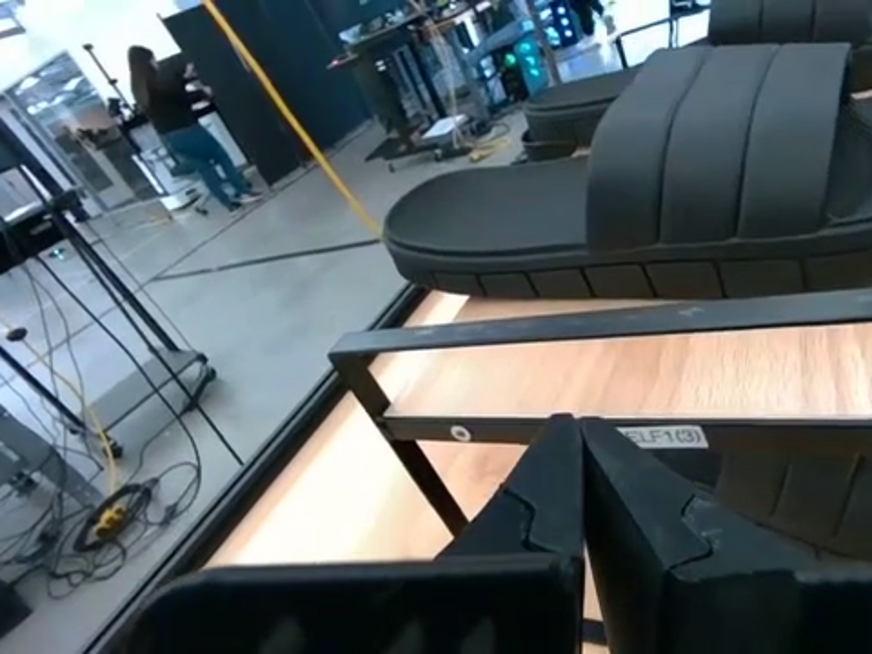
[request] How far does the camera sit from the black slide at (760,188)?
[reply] From where the picture was taken, the black slide at (760,188) is about 0.176 m away.
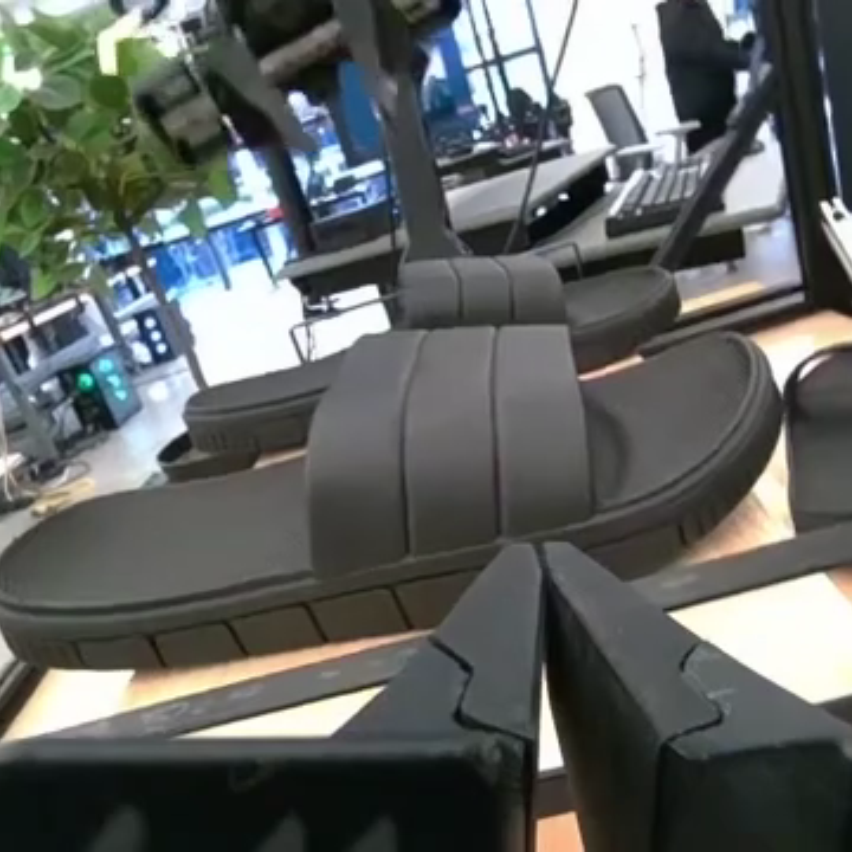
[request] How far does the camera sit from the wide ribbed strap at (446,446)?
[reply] From where the picture was taken, the wide ribbed strap at (446,446) is about 0.194 m away.
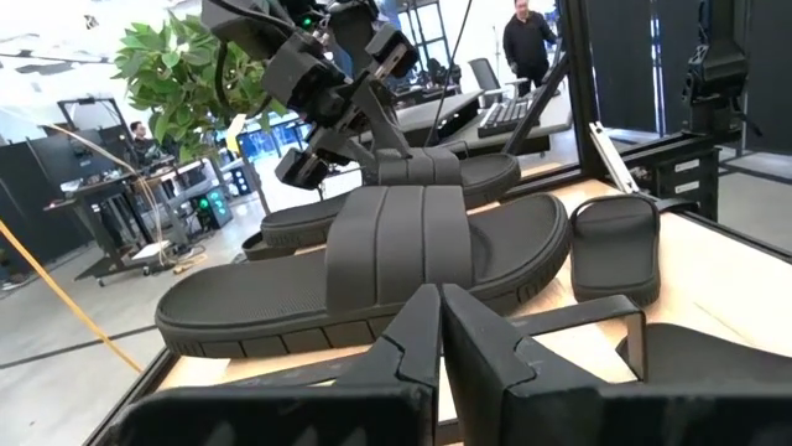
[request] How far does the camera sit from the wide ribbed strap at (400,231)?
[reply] From where the picture was taken, the wide ribbed strap at (400,231) is about 0.203 m away.
